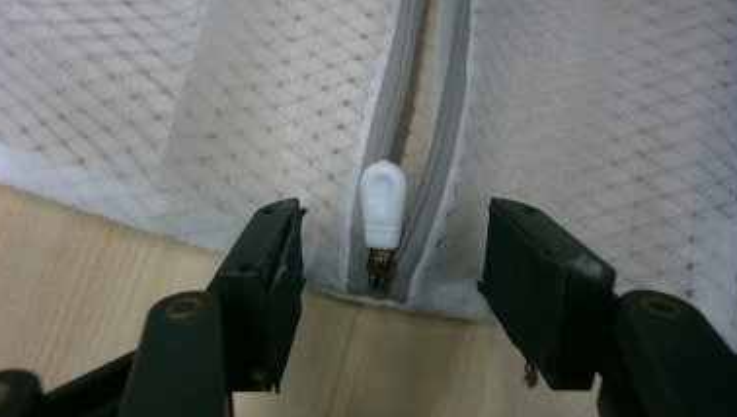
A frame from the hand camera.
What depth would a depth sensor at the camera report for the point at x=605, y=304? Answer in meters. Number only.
0.067

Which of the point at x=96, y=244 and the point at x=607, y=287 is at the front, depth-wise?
point at x=607, y=287

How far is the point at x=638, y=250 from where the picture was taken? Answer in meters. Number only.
0.119

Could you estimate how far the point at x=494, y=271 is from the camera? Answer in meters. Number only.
0.091

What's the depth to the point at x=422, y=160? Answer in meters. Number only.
0.123

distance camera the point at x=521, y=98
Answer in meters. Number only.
0.129

